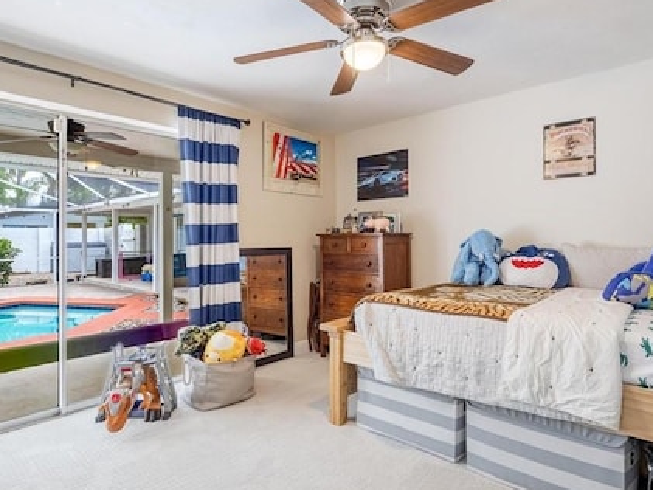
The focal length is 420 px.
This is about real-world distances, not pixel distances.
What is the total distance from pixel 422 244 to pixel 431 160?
0.84m

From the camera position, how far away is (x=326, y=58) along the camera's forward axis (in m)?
2.85

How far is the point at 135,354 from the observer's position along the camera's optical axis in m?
2.97

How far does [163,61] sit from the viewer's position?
287 centimetres

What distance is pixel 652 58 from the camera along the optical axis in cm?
301

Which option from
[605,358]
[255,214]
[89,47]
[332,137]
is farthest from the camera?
[332,137]

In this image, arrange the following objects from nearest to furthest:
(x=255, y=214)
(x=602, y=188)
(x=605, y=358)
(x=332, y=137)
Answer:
(x=605, y=358)
(x=602, y=188)
(x=255, y=214)
(x=332, y=137)

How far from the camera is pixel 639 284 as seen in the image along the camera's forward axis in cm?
225

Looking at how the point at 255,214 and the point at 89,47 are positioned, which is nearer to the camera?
the point at 89,47

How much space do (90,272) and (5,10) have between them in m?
2.01

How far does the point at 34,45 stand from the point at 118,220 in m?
1.55

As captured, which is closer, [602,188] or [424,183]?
[602,188]

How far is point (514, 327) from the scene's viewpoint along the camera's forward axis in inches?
79.3

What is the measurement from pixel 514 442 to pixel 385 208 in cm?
283

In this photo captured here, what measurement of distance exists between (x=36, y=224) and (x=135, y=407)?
1.75 metres

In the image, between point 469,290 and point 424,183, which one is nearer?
point 469,290

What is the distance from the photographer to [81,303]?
3.24m

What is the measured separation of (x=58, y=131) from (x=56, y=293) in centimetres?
116

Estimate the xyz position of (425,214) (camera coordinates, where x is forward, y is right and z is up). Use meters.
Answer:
(4.25, 0.99, 0.31)

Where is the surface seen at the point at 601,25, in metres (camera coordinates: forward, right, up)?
(2.52, 1.62, 1.30)

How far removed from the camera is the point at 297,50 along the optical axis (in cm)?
206

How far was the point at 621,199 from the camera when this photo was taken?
3200 millimetres

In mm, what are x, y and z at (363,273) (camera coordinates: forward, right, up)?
(4051, 349, -272)
